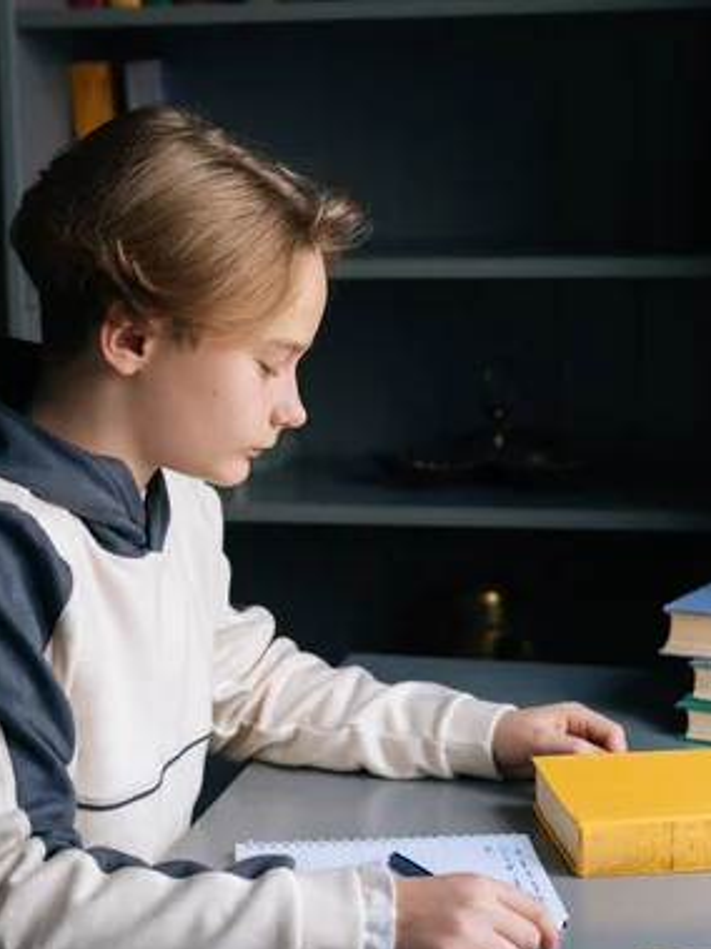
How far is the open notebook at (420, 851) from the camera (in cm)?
125.5
